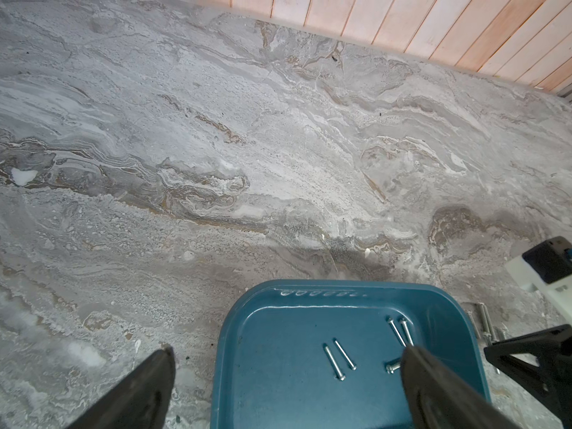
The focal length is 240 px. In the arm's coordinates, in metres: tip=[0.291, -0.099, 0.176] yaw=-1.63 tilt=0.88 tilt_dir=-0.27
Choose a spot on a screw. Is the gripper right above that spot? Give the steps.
Screw: at (340, 374)
Where the gripper would land: (249, 335)
Error right in the picture ≈ 0.094 m
Error up in the picture ≈ -0.034 m
Picture right, in the arm's axes = (cos(yaw), sin(yaw)) = (cos(-1.63), sin(-1.63)) = (-0.059, -0.998)
Picture up, in the arm's axes = (-sin(yaw), cos(yaw)) = (0.998, -0.059)
Move = error right × picture right + error up × picture up = 0.094 × (-0.059, -0.998) + (-0.034) × (0.998, -0.059) = (-0.039, -0.092) m
Target = tip + move = (0.291, -0.099) + (-0.039, -0.092) = (0.252, -0.191) m
Length of the move = √((-0.039)² + (-0.092)²) = 0.100 m
Lined up (within 0.02 m)? 0.100 ≥ 0.02, so no
